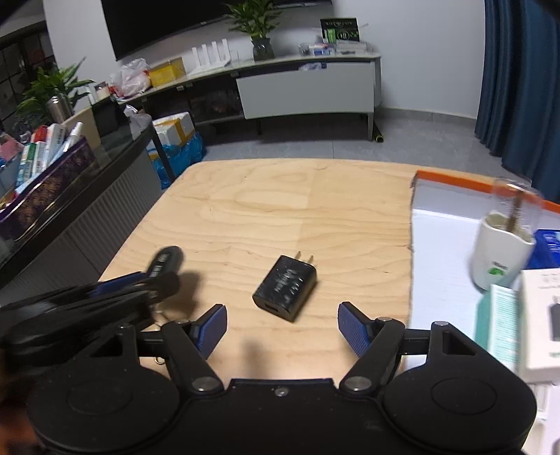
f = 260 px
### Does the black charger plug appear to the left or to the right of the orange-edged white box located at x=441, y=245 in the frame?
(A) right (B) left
(B)

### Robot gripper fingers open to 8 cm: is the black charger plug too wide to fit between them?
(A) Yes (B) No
(B)

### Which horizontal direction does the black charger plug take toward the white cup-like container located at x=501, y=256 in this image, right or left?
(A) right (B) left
(A)

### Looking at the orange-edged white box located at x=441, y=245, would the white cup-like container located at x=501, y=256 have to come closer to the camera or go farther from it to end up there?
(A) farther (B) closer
(A)

